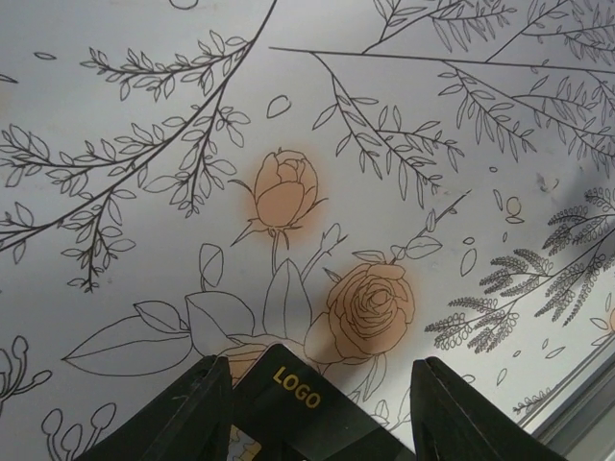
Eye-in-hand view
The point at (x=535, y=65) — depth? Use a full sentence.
Relative to the camera, the point at (x=535, y=65) sits at a depth of 12.5 cm.
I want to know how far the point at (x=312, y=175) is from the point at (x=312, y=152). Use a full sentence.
The 3D distance between the point at (x=312, y=175) and the point at (x=312, y=152) comes to 0.6 cm.
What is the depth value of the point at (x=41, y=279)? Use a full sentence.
The estimated depth of the point at (x=41, y=279) from the camera is 8.5 cm.
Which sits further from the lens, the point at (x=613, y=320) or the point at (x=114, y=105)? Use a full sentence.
Seen from the camera, of the point at (x=114, y=105) and the point at (x=613, y=320) the further one is the point at (x=613, y=320).
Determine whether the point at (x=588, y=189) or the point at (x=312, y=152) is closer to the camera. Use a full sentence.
In this photo, of the point at (x=588, y=189) and the point at (x=312, y=152), the one closer to the camera is the point at (x=312, y=152).
